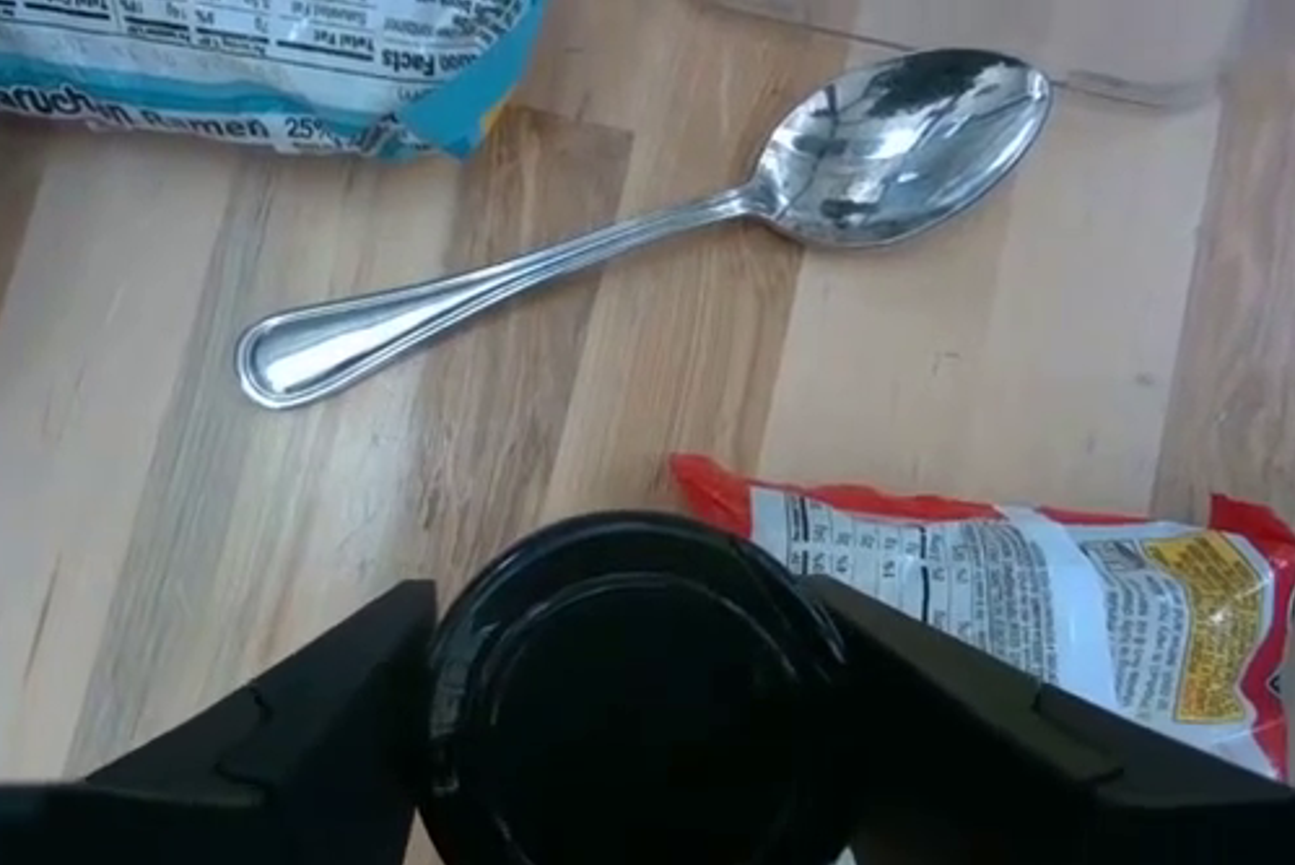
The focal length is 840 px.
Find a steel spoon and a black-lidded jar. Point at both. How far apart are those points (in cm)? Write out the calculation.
Steel spoon: at (891, 151), depth ≈ 18.0 cm
Black-lidded jar: at (637, 801), depth ≈ 8.4 cm
Difference in the image plane ≈ 12.1 cm
Depth difference = 18.0 - 8.4 = 9.6 cm
Total distance = √(difference in the image plane² + depth difference²) = √(12.1² + 9.6²) = 15.4 cm
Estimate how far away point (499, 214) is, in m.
0.196
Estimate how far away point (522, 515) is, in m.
0.190
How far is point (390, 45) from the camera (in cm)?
16.6
